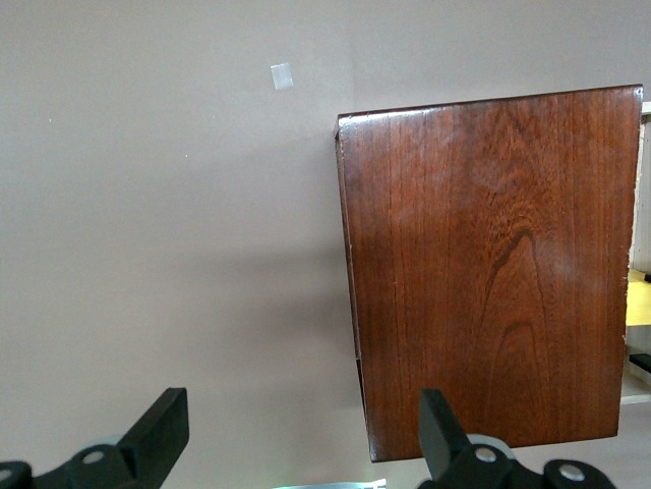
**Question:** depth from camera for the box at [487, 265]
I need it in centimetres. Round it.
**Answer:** 36 centimetres

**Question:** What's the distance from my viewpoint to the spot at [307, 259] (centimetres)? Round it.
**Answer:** 57 centimetres

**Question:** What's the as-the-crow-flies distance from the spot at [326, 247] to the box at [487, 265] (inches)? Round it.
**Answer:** 10 inches

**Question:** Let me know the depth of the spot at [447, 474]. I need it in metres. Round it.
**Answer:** 0.10 metres

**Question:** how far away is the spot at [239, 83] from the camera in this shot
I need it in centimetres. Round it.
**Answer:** 51 centimetres

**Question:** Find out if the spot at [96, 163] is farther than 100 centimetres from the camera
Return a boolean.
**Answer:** false

